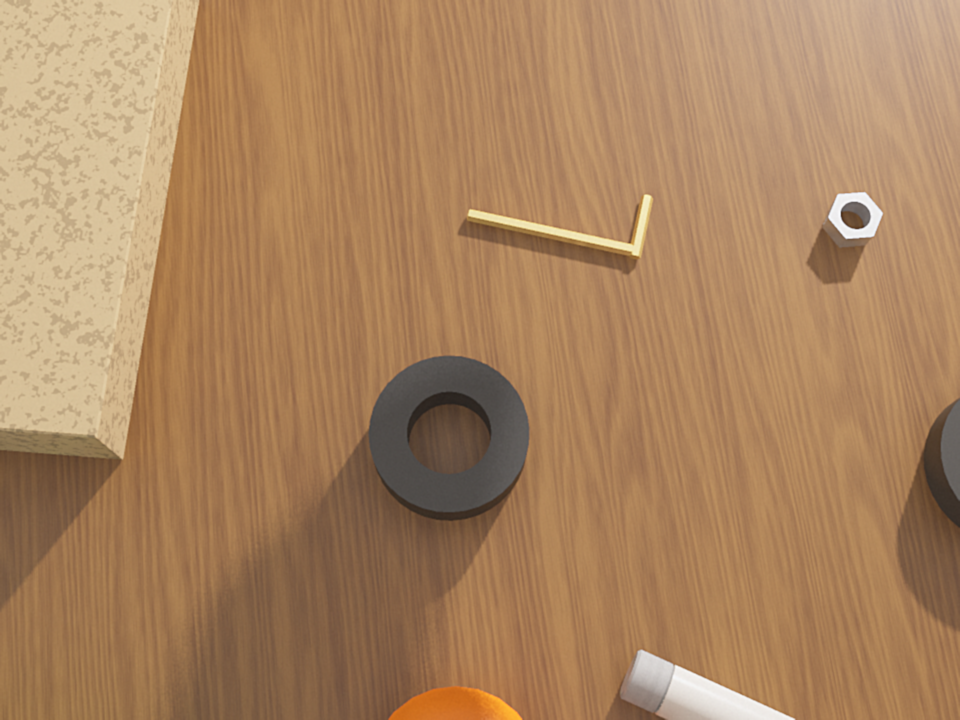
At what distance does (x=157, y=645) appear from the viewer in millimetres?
471

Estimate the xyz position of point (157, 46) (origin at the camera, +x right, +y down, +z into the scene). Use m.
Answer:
(-0.128, -0.125, 0.502)

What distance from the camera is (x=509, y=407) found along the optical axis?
480mm

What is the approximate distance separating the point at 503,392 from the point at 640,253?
0.284ft

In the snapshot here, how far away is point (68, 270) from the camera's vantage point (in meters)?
0.47

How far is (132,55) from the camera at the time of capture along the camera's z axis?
50.1 cm

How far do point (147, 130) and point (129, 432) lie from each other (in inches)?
4.65

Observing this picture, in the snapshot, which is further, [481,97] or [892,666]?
[481,97]

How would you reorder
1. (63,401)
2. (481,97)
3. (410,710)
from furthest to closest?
(481,97) → (63,401) → (410,710)

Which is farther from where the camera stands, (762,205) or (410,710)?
(762,205)

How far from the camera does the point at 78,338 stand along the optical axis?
466 millimetres

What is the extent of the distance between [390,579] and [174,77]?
0.22 m

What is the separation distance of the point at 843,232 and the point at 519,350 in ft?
0.46

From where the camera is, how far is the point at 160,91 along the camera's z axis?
0.50 metres

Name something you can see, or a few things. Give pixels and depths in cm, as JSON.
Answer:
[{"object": "hex key", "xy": [573, 236], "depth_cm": 51.6}, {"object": "nut", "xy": [860, 209], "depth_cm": 52.1}]

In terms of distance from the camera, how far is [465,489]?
18.52 inches

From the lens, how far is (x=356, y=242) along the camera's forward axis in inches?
20.44

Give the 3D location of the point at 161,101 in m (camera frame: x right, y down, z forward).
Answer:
(-0.127, -0.103, 0.505)
